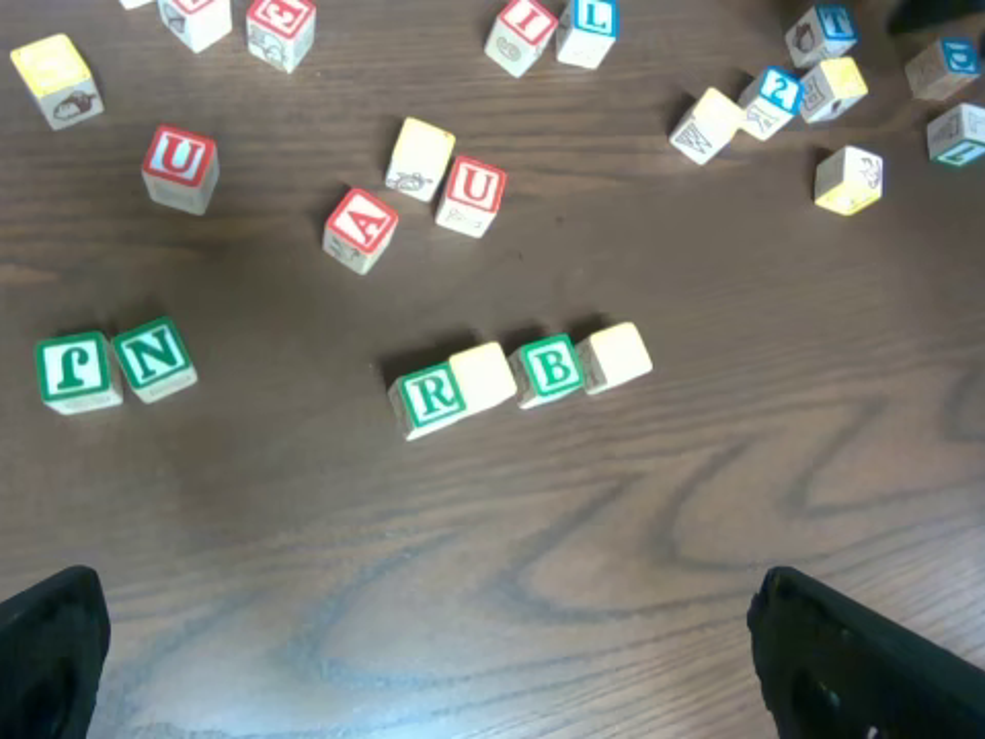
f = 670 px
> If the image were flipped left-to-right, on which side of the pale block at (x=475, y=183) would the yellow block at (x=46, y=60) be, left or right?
right
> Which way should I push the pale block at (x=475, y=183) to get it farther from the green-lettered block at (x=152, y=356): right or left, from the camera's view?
right
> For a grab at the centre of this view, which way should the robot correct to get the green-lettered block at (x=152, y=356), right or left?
left
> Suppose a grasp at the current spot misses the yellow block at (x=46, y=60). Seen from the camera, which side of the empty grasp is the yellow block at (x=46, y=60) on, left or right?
left
